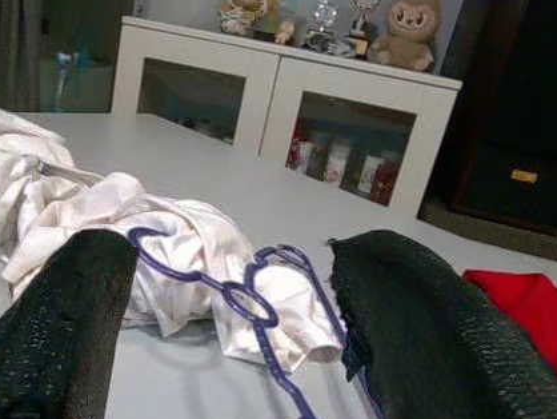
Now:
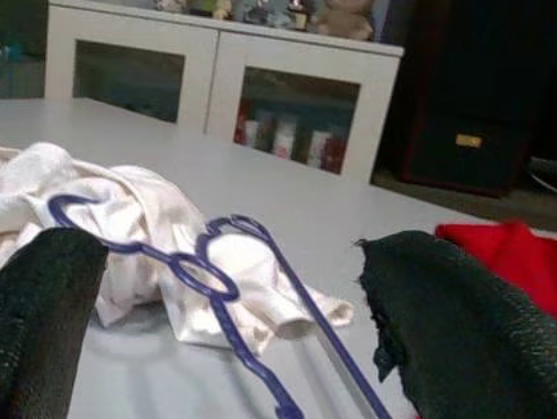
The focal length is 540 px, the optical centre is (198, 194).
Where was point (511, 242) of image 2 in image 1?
[531, 292]
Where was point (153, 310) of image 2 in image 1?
[205, 326]
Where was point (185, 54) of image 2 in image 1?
[246, 76]
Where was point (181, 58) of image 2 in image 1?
[242, 79]
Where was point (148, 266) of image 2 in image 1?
[204, 290]
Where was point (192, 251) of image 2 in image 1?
[241, 280]
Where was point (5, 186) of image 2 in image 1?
[86, 208]
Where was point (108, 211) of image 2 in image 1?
[175, 243]
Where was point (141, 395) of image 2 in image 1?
[192, 398]
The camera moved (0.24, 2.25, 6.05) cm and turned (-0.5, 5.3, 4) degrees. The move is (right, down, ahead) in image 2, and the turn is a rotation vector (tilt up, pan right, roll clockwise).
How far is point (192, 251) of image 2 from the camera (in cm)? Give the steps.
Same point in image 1: (241, 280)
Lens distortion: small
With the camera's turn undone = (241, 280) rotated by (0.5, -5.3, -4) degrees = (197, 273)
Shift in y = 273 - 251 = 22 px
Pixels from centre = 273 - 194 = 79 px
Depth = (focal length * move down - pixels from centre * move ahead) / shift = (540 * 2.25 - 79 * 6.05) / 22 = (1215 - 477.95) / 22 = 737.05 / 22 = 33.5 cm
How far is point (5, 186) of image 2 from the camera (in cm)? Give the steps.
Same point in image 1: (86, 208)
Lens distortion: small
With the camera's turn undone = (86, 208) rotated by (0.5, -5.3, -4) degrees = (34, 213)
Shift in x = 34 - 5 = 29 px
Pixels from centre = 34 - 198 = -164 px
Depth = (focal length * move right - pixels from centre * move ahead) / shift = (540 * 0.24 - (-164) * 6.05) / 29 = (129.6 - (-992.2)) / 29 = 1121.8 / 29 = 38.7 cm
